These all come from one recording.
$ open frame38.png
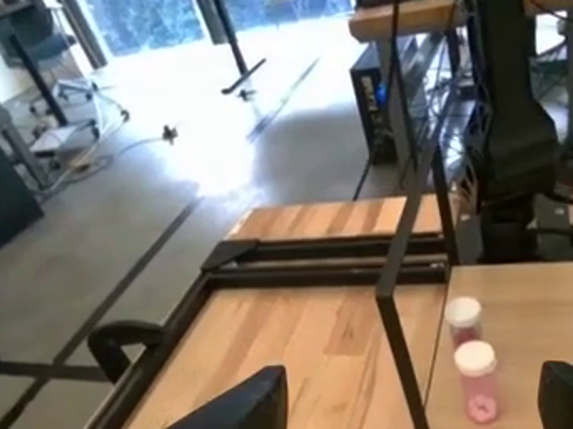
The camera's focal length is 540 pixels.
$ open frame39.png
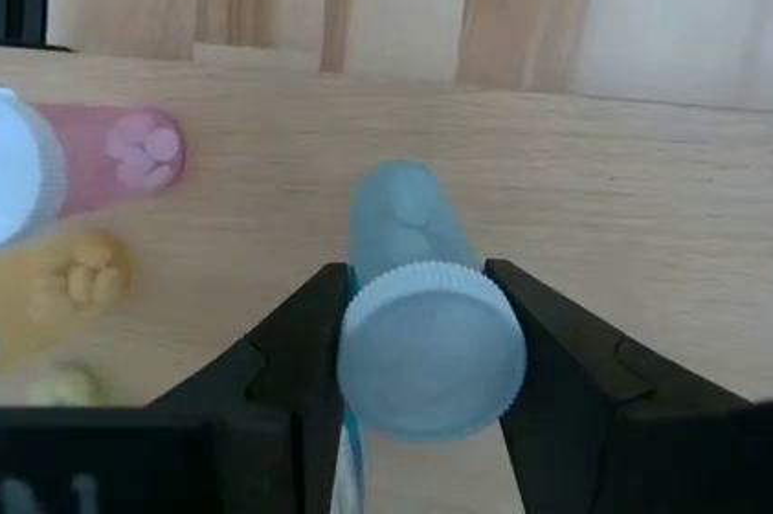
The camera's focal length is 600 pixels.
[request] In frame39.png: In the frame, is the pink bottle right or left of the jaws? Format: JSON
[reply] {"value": "left"}
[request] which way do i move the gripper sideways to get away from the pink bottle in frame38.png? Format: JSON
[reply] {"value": "left"}
